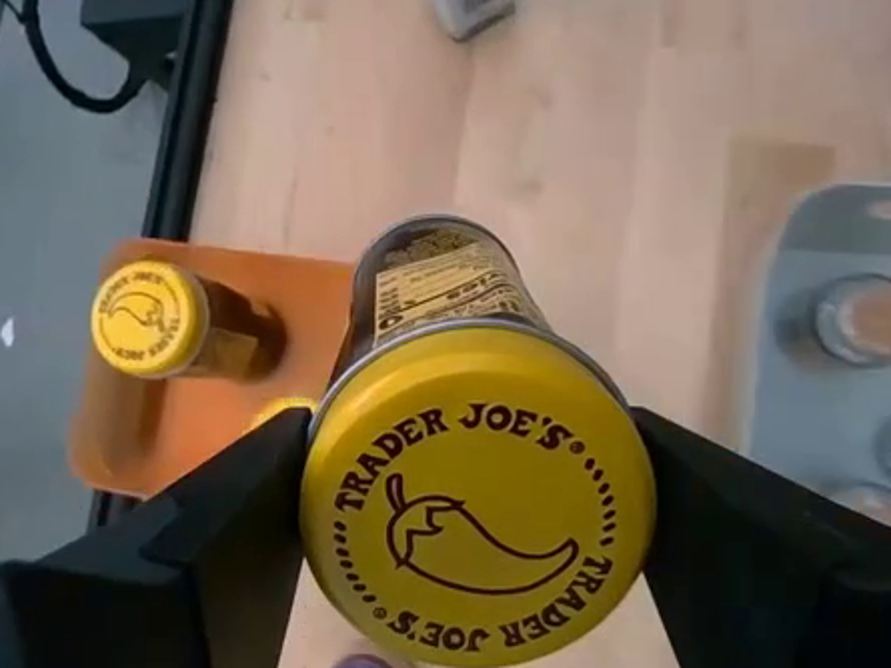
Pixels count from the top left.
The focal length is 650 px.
Q: The yellow lid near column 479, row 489 is the target. Which way does the yellow-lidded spice jar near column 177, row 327 have to move in the image to reach it, right or left?
A: Right
Q: Is the yellow-lidded spice jar less wide than 10 centimeters?
A: Yes
Q: does moving the yellow lid to the yellow-lidded spice jar mean bringing it closer to the camera or farther from the camera?
A: Farther
Q: To reach the yellow-lidded spice jar in this image, which way should the yellow lid go vertically?
A: Up
